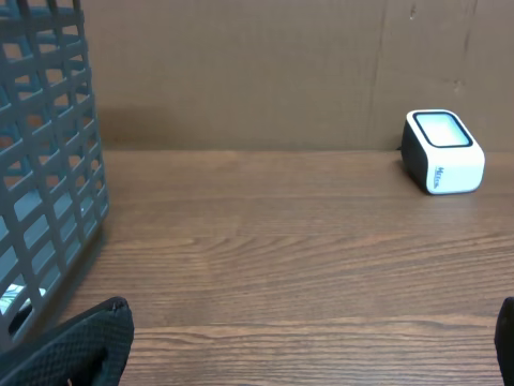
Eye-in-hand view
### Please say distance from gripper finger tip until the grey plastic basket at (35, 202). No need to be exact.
roughly 25 centimeters

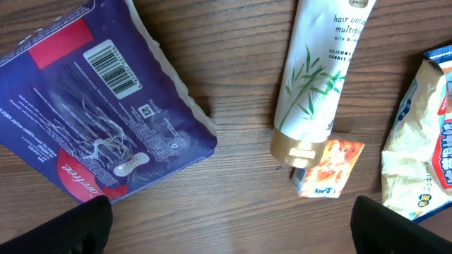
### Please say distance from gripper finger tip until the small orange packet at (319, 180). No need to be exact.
roughly 18 centimeters

